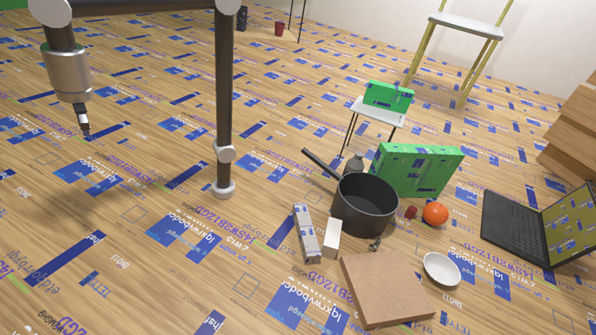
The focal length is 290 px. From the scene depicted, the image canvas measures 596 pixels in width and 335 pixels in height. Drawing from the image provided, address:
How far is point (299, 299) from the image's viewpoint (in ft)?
2.43

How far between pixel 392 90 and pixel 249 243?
2.461 ft

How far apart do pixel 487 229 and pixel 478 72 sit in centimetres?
118.5

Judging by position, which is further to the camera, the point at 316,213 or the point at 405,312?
the point at 316,213

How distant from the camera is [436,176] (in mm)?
1072

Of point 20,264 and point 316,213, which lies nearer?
point 20,264

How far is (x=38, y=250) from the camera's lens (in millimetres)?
722

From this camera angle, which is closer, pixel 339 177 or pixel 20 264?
pixel 20 264

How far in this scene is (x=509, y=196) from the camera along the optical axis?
1254 mm

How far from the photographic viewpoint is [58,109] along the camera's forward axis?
1.18 meters

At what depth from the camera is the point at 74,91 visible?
1.867 ft

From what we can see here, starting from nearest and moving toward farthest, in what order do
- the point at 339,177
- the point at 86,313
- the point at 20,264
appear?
the point at 86,313
the point at 20,264
the point at 339,177

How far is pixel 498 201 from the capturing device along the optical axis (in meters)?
1.19

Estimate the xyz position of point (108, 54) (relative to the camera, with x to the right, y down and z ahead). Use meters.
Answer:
(-1.071, -0.642, 1.653)

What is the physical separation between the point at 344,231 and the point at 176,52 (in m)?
1.58

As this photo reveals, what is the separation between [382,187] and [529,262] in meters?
0.54

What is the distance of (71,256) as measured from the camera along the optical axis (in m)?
0.72

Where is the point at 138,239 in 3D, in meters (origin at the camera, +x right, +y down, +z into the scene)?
(-0.434, 0.196, 0.792)

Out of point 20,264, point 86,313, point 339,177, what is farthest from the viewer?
point 339,177

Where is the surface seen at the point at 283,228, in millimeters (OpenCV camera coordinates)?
(-47, 189, 907)

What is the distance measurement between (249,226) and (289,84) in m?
1.11

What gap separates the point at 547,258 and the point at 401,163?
0.58 metres

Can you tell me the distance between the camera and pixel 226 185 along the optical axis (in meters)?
0.94
